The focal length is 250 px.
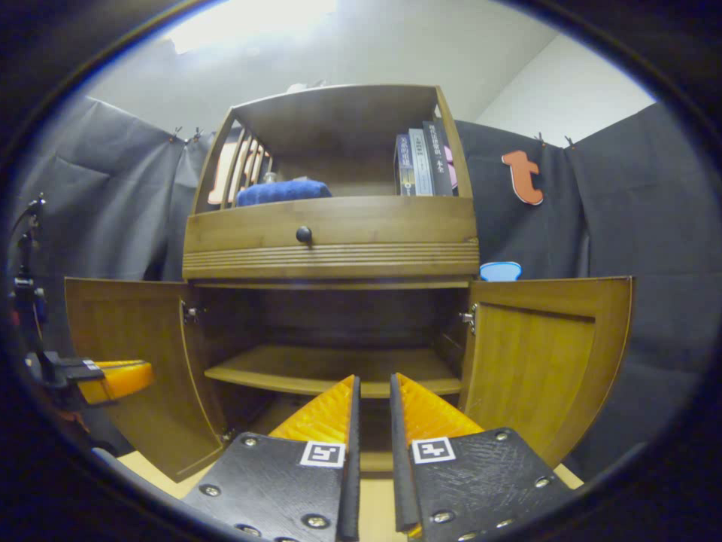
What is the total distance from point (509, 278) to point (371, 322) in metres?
0.516

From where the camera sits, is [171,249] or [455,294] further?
[171,249]

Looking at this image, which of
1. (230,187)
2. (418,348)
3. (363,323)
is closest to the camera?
(230,187)

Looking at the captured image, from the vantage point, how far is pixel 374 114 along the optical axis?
55.9 centimetres

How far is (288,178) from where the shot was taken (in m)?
0.788

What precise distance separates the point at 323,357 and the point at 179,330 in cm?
35.7

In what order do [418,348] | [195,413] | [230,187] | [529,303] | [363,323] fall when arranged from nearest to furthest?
1. [529,303]
2. [195,413]
3. [230,187]
4. [418,348]
5. [363,323]

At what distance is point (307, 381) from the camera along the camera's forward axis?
0.423 metres

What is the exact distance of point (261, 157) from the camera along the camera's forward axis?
71.5 centimetres

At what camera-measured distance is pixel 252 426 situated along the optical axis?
51.9 centimetres

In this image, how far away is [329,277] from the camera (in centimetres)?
35.5

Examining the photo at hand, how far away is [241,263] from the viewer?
0.363 metres

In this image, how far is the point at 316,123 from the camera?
597 millimetres

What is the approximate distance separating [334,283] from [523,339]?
10.91 inches

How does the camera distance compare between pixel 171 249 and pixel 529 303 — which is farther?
pixel 171 249

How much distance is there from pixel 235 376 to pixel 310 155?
82.5 centimetres

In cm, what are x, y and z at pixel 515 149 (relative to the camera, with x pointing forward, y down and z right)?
(76.8, -61.2, 66.9)

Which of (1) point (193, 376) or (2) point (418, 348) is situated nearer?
(1) point (193, 376)

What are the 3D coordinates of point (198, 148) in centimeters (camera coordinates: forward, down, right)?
(74.6, -61.1, -71.1)

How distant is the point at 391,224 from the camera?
0.360 metres

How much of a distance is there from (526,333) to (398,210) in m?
0.270

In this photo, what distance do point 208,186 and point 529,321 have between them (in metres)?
0.624

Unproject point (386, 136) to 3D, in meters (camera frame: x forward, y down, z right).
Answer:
(0.670, -0.496, 0.078)
